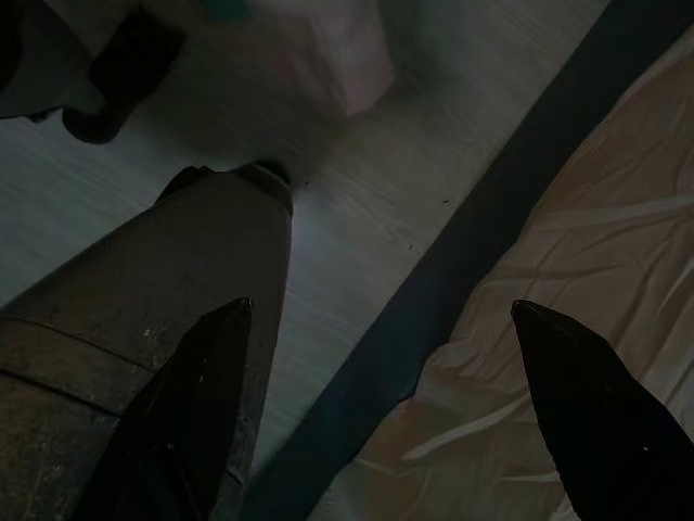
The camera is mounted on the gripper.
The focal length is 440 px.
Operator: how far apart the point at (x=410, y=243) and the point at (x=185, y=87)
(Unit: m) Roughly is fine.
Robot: 0.39 m
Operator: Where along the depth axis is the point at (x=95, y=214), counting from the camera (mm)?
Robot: 613 mm
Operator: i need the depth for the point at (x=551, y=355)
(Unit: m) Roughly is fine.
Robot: 0.10 m
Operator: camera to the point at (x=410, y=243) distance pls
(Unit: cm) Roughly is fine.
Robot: 67 cm
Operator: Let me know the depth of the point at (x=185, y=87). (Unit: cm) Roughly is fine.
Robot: 59 cm
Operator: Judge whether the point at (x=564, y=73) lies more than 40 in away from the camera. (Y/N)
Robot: N
